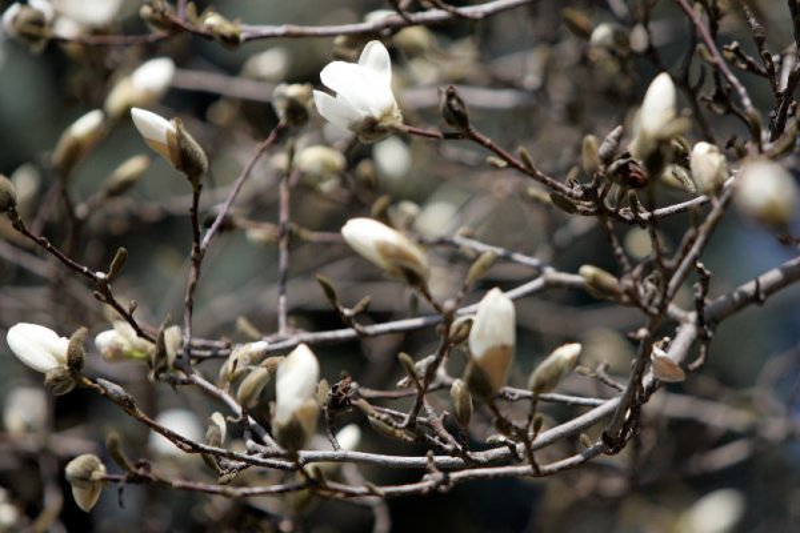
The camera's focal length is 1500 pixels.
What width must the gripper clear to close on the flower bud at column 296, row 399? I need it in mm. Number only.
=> 17
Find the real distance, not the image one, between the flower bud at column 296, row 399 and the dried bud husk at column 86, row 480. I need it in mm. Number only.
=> 111
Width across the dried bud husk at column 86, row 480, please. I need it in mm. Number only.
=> 15
